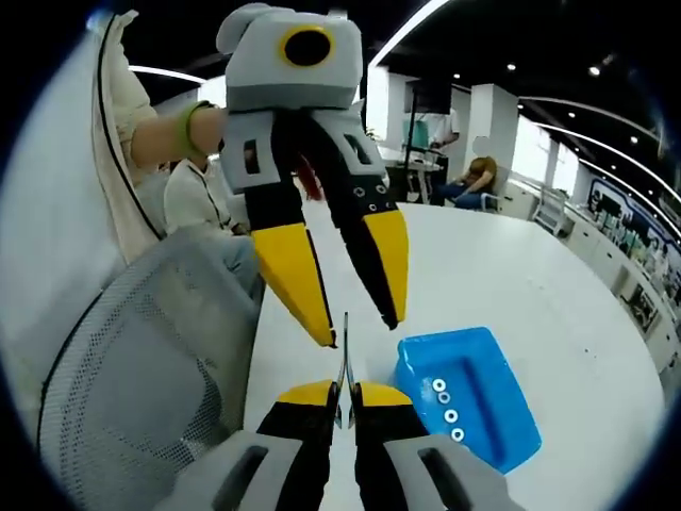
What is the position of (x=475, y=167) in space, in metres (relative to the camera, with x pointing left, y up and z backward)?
(-1.262, 0.998, -1.720)

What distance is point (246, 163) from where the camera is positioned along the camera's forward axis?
0.09 meters

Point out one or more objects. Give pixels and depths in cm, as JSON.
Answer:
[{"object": "blue plastic tray", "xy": [500, 426], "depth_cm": 15.2}]

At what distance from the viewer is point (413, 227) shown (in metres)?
0.56

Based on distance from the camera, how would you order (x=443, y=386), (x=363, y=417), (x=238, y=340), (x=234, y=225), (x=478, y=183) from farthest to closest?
(x=478, y=183)
(x=234, y=225)
(x=238, y=340)
(x=443, y=386)
(x=363, y=417)

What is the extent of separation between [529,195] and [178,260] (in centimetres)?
321.6

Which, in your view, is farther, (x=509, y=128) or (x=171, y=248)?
(x=509, y=128)

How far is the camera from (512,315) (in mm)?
307

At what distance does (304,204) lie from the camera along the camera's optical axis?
2.142 feet

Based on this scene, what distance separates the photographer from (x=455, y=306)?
1.073 ft

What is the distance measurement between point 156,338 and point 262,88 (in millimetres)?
233

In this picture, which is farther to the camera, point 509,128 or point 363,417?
point 509,128

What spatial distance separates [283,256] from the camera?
8.3 centimetres

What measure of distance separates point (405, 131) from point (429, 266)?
170.2cm

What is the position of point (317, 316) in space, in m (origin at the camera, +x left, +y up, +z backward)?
(0.010, -0.017, -0.083)

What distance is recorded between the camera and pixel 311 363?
0.789ft

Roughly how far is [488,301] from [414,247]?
20.1 cm

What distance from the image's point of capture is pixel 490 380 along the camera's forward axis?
0.19 metres
